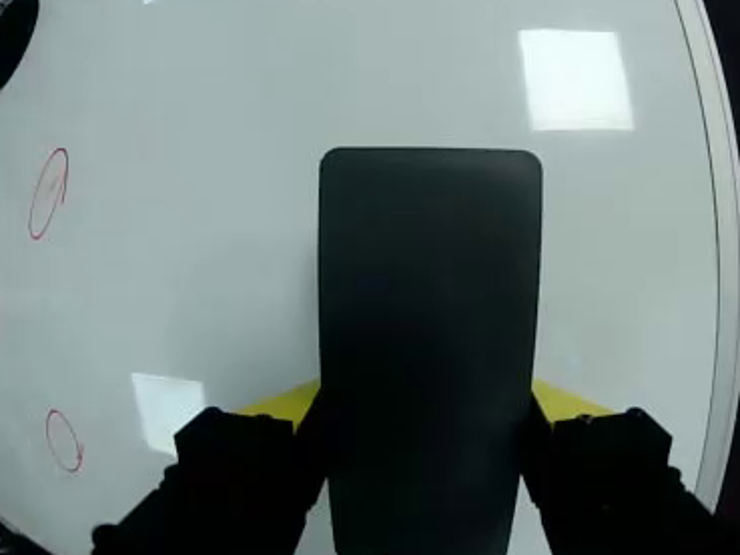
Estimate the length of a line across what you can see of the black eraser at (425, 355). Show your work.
True size ~ 4.8 cm
Endpoints: (320, 348), (532, 364)
Size in the image = sqrt((532 - 320)**2 + (364 - 348)**2) = 213 px
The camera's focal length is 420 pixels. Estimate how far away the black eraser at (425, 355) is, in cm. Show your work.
Depth = focal length * true size / size in the image = 420 * 4.8 / 213 = 9.5 cm
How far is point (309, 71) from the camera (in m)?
0.161
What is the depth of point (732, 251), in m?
0.145
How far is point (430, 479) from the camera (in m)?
0.090
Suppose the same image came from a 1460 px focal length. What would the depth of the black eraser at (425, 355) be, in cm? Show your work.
Depth = focal length * true size / size in the image = 1460 * 4.8 / 213 = 32.9 cm
